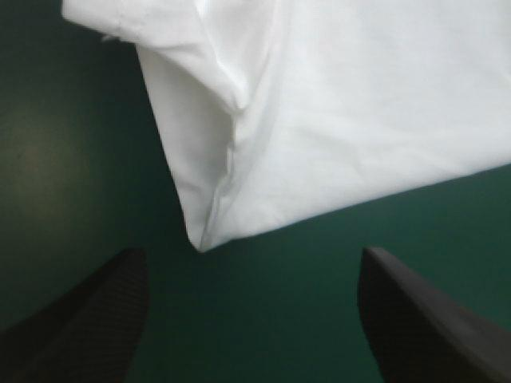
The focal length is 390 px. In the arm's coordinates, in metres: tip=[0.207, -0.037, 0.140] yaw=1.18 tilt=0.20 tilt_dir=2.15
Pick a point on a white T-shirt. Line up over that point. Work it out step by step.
White T-shirt: pixel (300, 109)
Spot straight below the gripper: (242, 222)
Error right in the picture ≈ 0.026 m
Error up in the picture ≈ 0.047 m
Picture right, in the arm's axes = (cos(yaw), sin(yaw)) = (cos(1.18), sin(1.18)) = (0.381, 0.925)
Picture up, in the arm's axes = (-sin(yaw), cos(yaw)) = (-0.925, 0.381)
Move = error right × picture right + error up × picture up = 0.026 × (0.381, 0.925) + 0.047 × (-0.925, 0.381) = (-0.034, 0.042) m
Goal = tip + move = (0.207, -0.037) + (-0.034, 0.042) = (0.173, 0.005) m
Distance to move = √((-0.034)² + 0.042²) = 0.054 m
Already lined up (within 0.02 m)? 0.054 ≥ 0.02, so no
